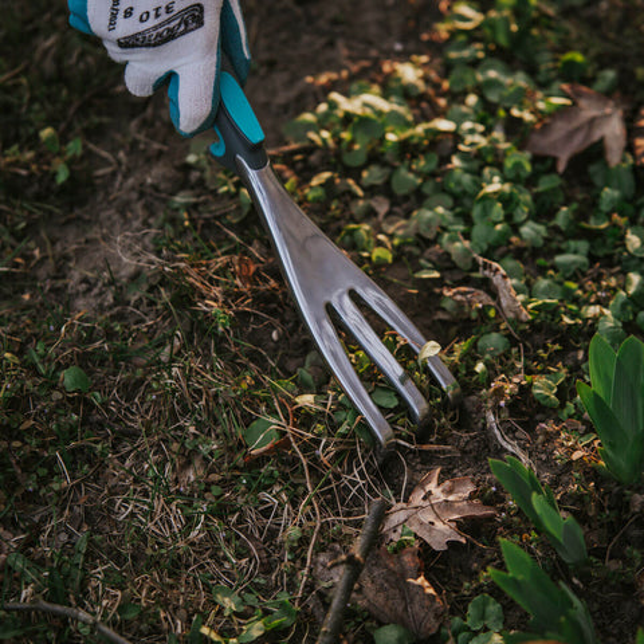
A grasp on the dry brown leaf near column 435, row 510 requires a jaw opening of about 1.6 in.
In reality, the metal tine near column 349, row 377 is 0.4 in wide.
The green leaf near column 612, row 438 has a depth from the camera of 18.8 in.
Comparing the green sprout near column 541, row 509 with the three-tine hand fork near column 321, row 271, the object at greater depth is the three-tine hand fork.
The straight-line distance between the fallen leaf near column 388, row 588 and the metal tine near column 349, row 377 is 4.6 in.
As the crow flies, the green sprout near column 541, row 509 to the green leaf near column 612, row 438 is 2.2 in.
